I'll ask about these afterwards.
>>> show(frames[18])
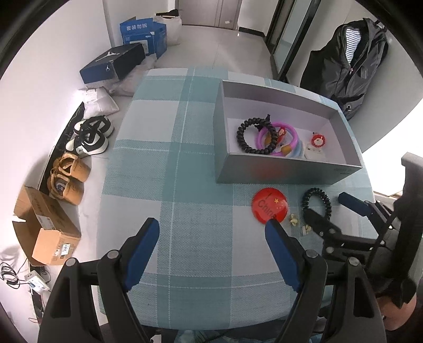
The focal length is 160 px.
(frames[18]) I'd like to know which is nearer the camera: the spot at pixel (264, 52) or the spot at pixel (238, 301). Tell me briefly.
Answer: Should be the spot at pixel (238, 301).
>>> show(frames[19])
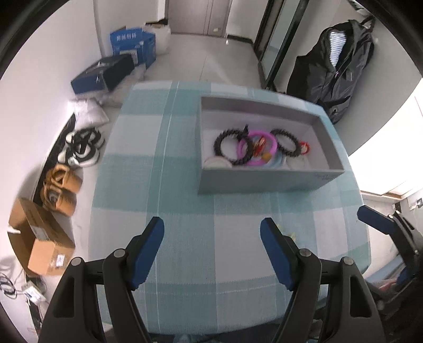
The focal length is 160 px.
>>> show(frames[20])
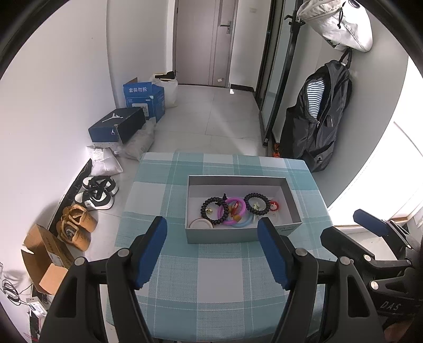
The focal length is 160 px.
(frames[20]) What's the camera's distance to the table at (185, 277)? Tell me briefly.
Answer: Looks like 21.6 centimetres.
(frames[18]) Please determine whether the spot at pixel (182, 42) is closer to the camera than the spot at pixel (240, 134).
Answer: No
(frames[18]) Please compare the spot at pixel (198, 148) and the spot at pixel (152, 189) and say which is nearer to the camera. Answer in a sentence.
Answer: The spot at pixel (152, 189) is closest.
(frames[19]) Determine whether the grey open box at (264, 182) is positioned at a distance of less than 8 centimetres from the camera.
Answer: No
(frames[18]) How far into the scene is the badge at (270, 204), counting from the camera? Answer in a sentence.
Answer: The depth is 16.8 centimetres.
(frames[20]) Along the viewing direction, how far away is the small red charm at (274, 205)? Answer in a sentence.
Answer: It's roughly 29.5 centimetres from the lens.
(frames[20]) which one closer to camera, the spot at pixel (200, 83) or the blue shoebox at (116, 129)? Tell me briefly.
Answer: The blue shoebox at (116, 129), I think.
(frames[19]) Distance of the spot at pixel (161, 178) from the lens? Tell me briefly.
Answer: 18.4 centimetres or so.
